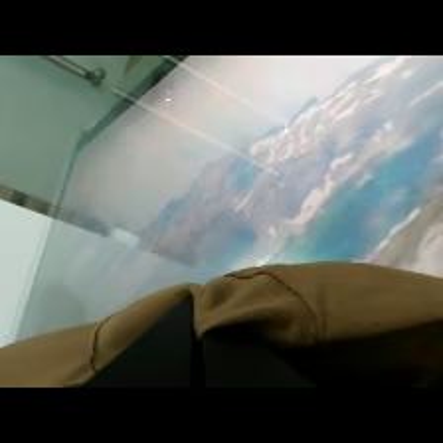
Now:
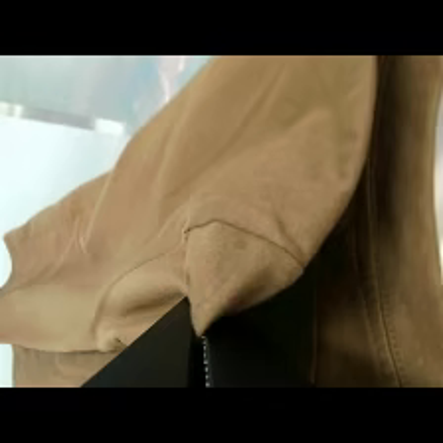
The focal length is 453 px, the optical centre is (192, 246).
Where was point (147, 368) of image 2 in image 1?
on the gripper
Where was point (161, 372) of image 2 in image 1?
on the gripper
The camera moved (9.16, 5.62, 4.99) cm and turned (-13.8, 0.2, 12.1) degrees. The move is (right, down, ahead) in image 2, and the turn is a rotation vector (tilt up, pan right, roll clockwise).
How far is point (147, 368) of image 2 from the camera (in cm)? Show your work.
Match in image 1: it moves with the camera, so can't triangulate
Depth by eye ~ 12.9 cm
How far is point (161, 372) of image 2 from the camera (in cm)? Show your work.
Match in image 1: it moves with the camera, so can't triangulate
Depth by eye ~ 12.9 cm
